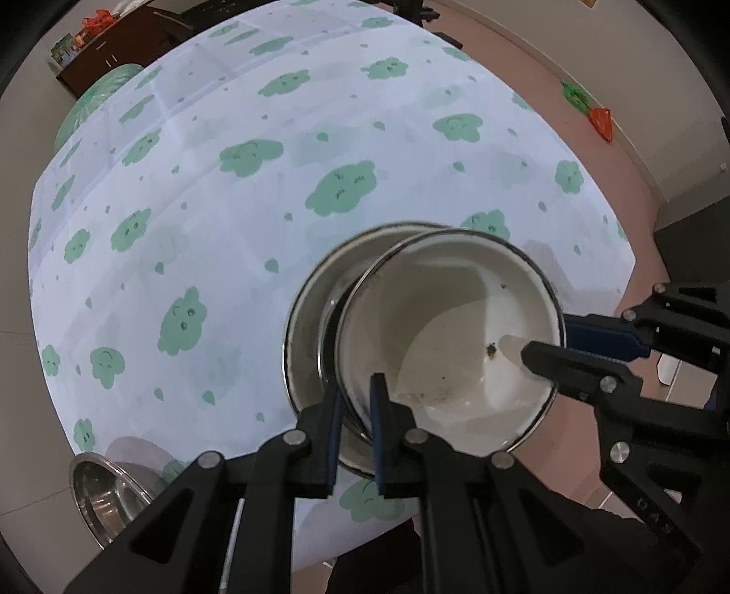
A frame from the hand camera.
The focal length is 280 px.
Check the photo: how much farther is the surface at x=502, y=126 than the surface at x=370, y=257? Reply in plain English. 8.6 cm.
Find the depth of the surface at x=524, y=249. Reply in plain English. It's about 23.0 cm away.
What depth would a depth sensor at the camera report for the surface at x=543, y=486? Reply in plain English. Its depth is about 5.1 cm.
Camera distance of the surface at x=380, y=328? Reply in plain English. It's about 14.4 cm away.
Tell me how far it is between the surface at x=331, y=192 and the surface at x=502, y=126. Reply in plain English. Around 23.0 cm, point to point.
